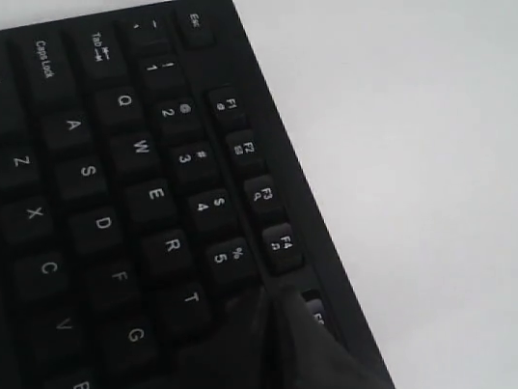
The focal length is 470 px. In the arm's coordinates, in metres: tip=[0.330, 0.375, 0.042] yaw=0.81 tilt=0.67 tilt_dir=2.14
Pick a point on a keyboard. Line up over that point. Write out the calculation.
Keyboard: pixel (132, 188)
Spot straight below the gripper: (245, 348)
Gap right in the picture ≈ -0.040 m
Gap up in the picture ≈ 0.051 m
Picture right, in the arm's axes = (cos(yaw), sin(yaw)) = (cos(0.81), sin(0.81)) = (0.689, 0.724)
Picture up, in the arm's axes = (-sin(yaw), cos(yaw)) = (-0.724, 0.689)
Move = gap right × picture right + gap up × picture up = -0.040 × (0.689, 0.724) + 0.051 × (-0.724, 0.689) = (-0.064, 0.006) m
Goal = tip + move = (0.330, 0.375) + (-0.064, 0.006) = (0.266, 0.381) m
Distance to move = √((-0.064)² + 0.006²) = 0.064 m
Lined up to begin with (within 0.02 m)? 0.064 ≥ 0.02, so no
